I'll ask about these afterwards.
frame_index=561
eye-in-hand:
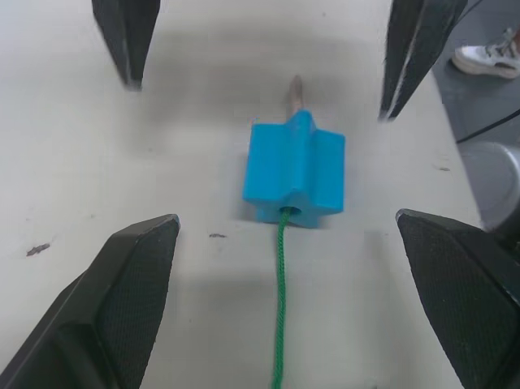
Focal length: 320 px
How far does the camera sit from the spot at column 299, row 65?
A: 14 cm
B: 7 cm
A
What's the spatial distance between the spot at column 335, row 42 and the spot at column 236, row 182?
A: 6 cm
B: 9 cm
B
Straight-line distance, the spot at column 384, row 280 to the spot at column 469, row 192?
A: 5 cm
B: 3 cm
A
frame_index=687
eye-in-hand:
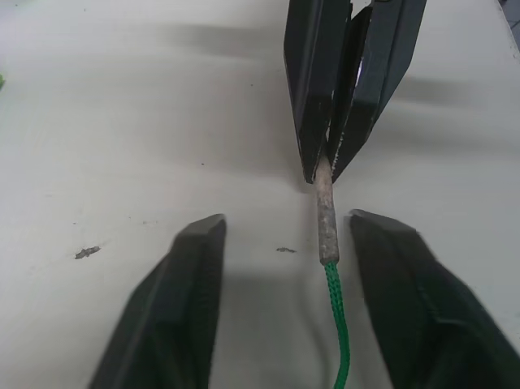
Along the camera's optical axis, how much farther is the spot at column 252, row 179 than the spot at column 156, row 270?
3 cm
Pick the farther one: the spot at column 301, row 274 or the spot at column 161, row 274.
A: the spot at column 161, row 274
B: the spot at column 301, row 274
B
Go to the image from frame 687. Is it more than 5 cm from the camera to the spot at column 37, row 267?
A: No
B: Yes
B
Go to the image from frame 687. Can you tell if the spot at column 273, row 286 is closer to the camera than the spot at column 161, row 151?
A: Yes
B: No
A
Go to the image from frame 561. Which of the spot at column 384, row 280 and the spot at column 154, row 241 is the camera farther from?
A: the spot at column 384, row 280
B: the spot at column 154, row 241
A
